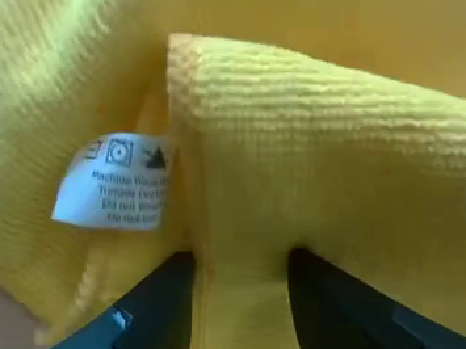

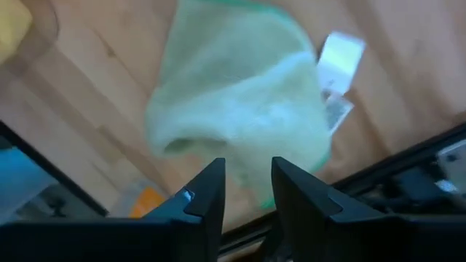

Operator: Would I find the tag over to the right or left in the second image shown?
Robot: right
